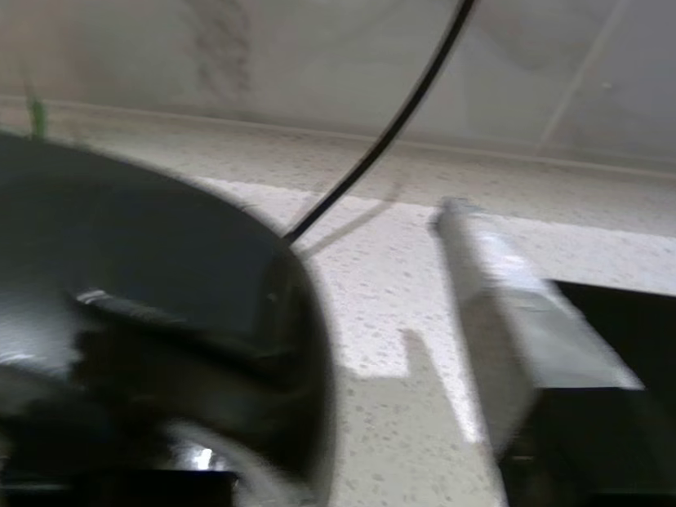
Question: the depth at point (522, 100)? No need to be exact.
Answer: 33 cm.

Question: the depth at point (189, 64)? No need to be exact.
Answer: 31 cm.

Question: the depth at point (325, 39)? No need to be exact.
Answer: 30 cm.

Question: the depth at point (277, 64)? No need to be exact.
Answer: 31 cm.

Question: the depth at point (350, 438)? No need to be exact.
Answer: 29 cm.

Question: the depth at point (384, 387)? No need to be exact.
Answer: 31 cm.

